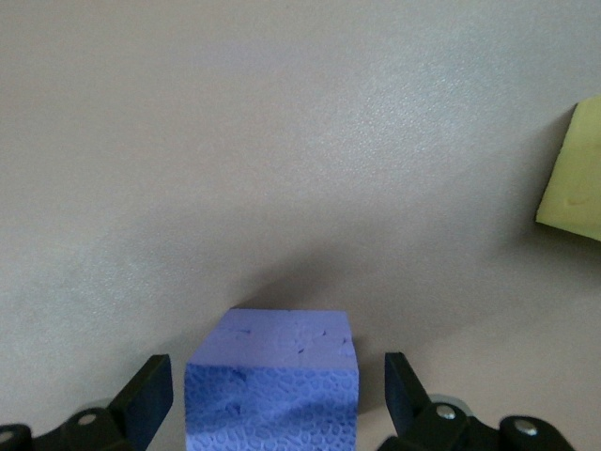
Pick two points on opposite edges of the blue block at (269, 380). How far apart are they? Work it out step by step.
True span: about 5.8 cm
Edge pixels: (185, 380), (358, 380)
Span in the image = 358 - 185 = 173 px
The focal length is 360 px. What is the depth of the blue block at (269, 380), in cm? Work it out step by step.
Depth = focal length * true span / span in the image = 360 * 5.8 / 173 = 12.1 cm
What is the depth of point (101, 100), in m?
0.18
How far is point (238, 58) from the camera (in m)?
0.17
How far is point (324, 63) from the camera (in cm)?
17.1
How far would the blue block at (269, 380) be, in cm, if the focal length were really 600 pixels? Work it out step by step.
Depth = focal length * true span / span in the image = 600 * 5.8 / 173 = 20.1 cm
